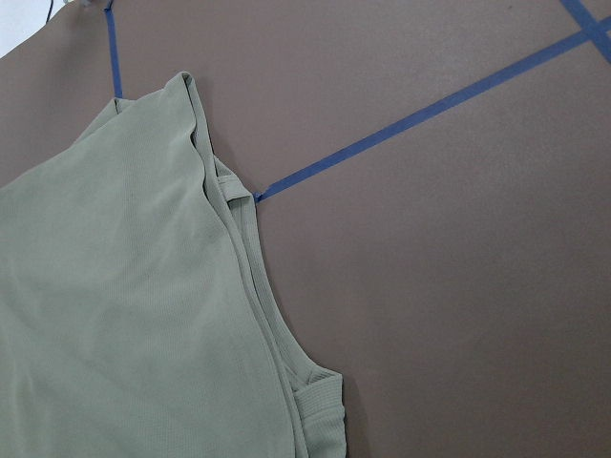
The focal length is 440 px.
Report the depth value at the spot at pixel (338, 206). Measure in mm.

Approximately 334 mm.

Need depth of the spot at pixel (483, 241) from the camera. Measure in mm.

It's 284 mm away.

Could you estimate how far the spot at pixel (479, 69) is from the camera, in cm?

Somewhere near 32.6 cm.

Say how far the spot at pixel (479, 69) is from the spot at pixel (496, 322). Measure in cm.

It comes to 18.4 cm.

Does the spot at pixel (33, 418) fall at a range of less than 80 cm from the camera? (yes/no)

yes

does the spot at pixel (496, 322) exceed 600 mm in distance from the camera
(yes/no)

no

